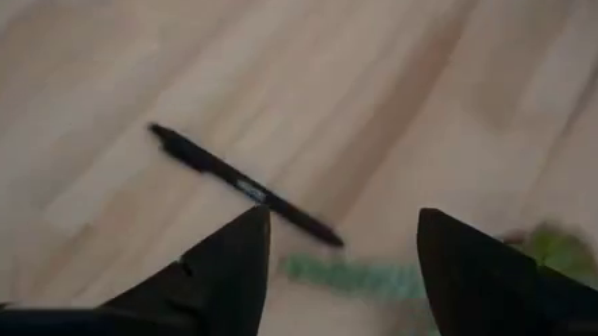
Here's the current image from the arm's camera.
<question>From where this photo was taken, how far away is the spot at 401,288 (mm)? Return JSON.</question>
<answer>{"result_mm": 295}</answer>
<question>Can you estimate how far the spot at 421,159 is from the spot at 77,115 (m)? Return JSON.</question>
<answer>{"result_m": 0.229}</answer>
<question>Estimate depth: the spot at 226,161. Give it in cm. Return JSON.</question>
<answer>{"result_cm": 27.9}</answer>
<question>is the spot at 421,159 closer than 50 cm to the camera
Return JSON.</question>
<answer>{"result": true}</answer>
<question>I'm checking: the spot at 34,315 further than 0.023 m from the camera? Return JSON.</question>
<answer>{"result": true}</answer>
